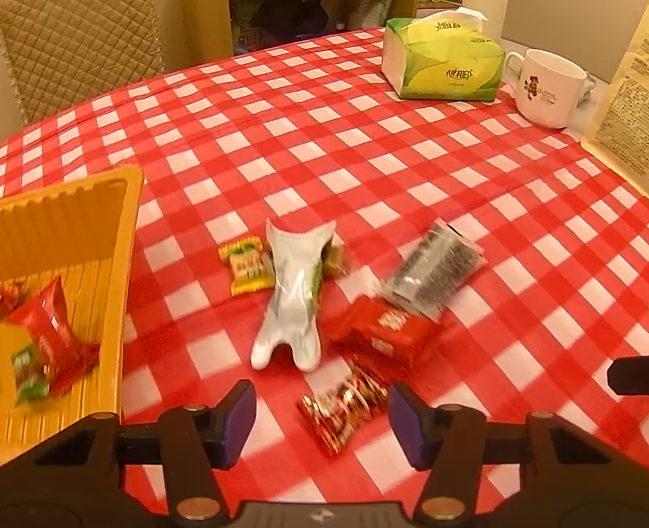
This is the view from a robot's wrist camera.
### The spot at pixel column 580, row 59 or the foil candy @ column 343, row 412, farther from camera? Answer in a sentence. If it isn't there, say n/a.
I'd go with the spot at pixel column 580, row 59.

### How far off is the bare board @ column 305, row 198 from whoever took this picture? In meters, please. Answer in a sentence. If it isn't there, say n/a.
n/a

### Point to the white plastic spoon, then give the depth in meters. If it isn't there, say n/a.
n/a

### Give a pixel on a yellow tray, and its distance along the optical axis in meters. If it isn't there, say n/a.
column 70, row 224, 0.277 m

